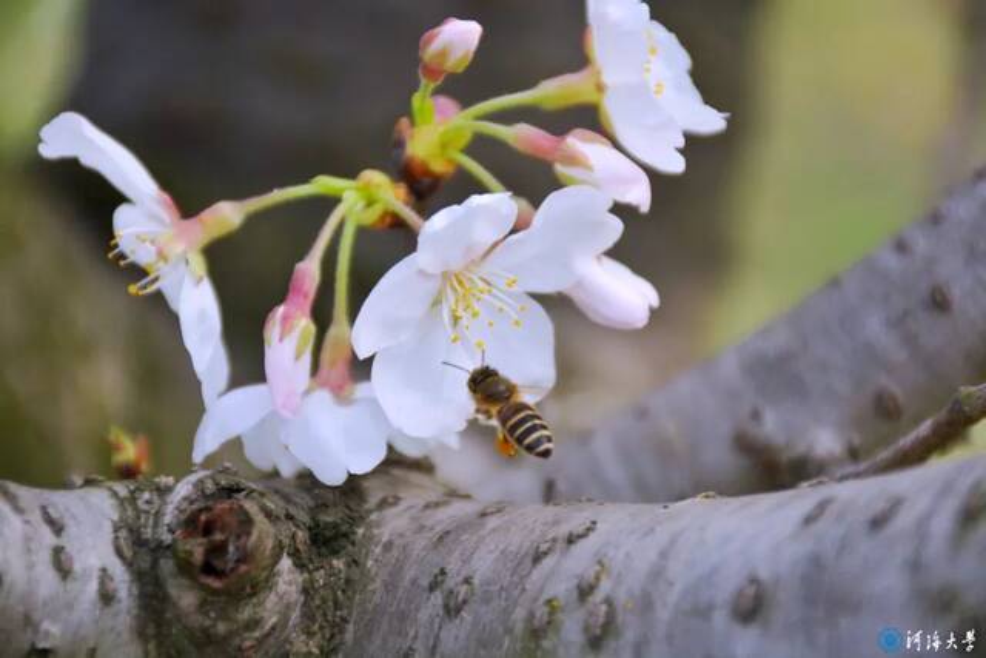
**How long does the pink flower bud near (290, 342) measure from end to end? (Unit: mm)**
15 mm.

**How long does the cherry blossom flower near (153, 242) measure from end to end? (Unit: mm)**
32 mm.

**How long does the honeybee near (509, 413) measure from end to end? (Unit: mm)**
14 mm.

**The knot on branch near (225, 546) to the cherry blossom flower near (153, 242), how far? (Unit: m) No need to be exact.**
0.04 m.

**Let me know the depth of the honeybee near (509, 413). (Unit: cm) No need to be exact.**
20 cm.

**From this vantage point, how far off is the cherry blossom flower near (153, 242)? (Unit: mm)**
202 mm.

